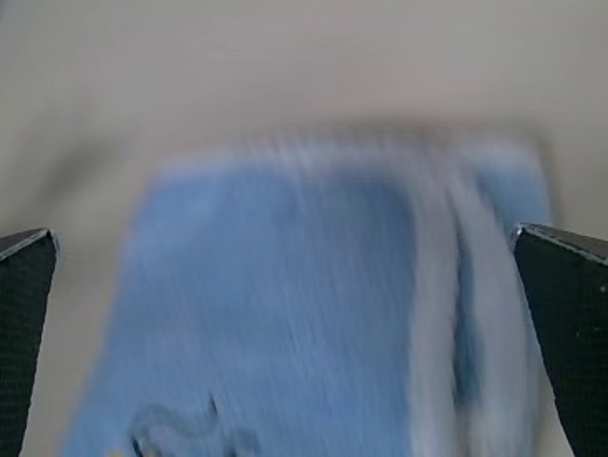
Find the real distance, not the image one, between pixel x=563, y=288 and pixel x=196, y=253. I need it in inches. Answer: Close to 6.3 in.
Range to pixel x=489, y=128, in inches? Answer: The camera is 7.1 in from pixel x=489, y=128.
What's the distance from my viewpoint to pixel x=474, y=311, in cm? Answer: That's 15.6 cm.
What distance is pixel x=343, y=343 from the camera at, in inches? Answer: Its depth is about 6.8 in.
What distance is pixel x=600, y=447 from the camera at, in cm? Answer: Its depth is about 8.4 cm.
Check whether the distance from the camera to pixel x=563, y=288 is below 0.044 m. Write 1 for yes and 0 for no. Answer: 0
